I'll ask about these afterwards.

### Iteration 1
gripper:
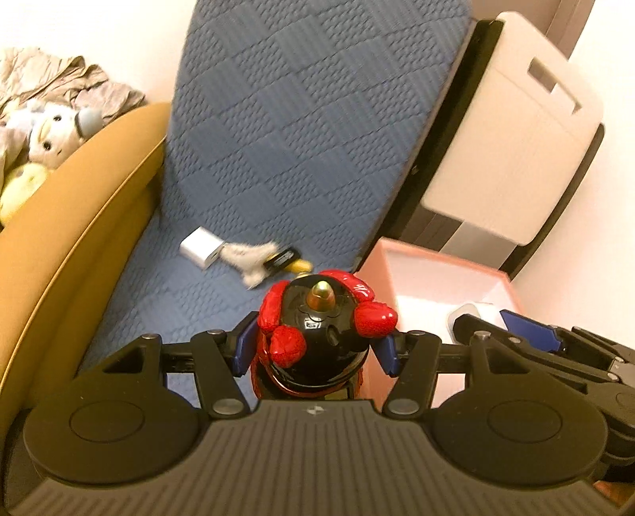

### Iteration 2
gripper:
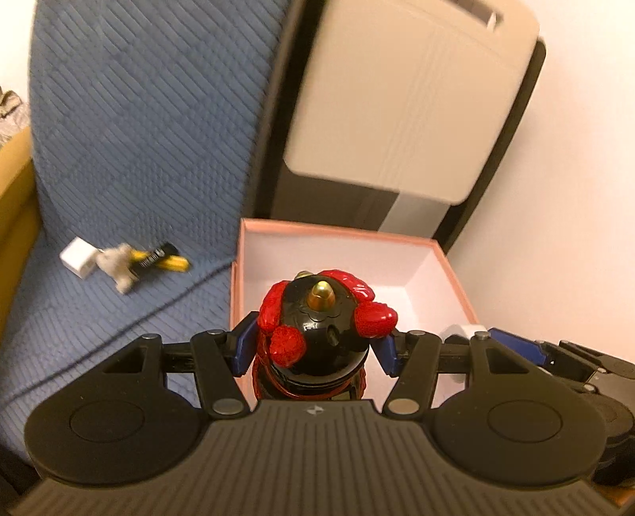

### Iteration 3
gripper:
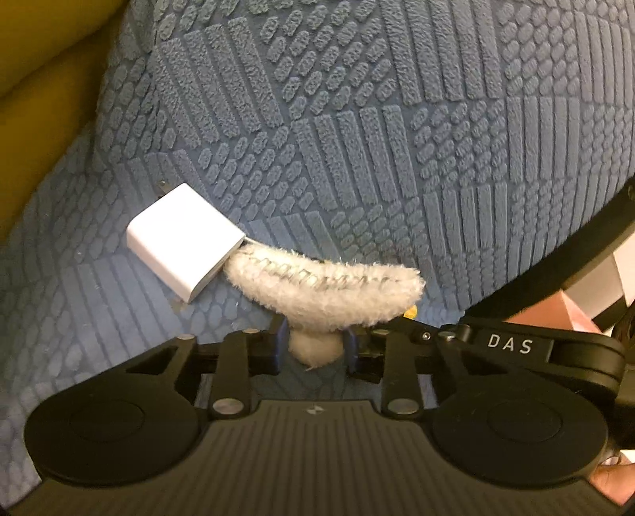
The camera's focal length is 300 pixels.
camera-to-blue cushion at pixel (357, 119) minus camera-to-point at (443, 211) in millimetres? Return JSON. {"estimate_mm": -41}
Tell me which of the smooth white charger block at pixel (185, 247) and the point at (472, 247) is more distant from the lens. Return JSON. {"estimate": "point at (472, 247)"}
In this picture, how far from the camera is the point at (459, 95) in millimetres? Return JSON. {"estimate_mm": 138}
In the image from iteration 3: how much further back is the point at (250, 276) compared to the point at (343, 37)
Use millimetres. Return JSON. {"estimate_mm": 54}
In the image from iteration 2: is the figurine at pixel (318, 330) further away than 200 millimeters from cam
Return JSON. {"estimate": false}
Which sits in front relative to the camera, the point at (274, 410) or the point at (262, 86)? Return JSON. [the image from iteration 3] {"estimate": "point at (274, 410)"}
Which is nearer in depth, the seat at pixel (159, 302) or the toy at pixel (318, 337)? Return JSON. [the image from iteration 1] {"estimate": "toy"}
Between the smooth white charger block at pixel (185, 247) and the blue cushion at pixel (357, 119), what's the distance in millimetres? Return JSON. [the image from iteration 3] {"estimate_mm": 121}
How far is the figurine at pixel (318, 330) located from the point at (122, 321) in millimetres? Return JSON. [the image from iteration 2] {"estimate_mm": 369}
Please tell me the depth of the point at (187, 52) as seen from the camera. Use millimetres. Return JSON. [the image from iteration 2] {"estimate_mm": 265}
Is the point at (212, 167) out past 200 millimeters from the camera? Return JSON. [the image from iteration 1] {"estimate": true}
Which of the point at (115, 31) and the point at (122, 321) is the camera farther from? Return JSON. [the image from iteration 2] {"estimate": "point at (122, 321)"}
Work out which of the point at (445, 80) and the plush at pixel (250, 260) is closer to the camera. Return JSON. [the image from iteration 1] {"estimate": "point at (445, 80)"}
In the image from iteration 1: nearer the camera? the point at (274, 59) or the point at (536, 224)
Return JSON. {"estimate": "point at (274, 59)"}
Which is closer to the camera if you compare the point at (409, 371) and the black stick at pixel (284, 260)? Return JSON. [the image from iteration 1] {"estimate": "point at (409, 371)"}
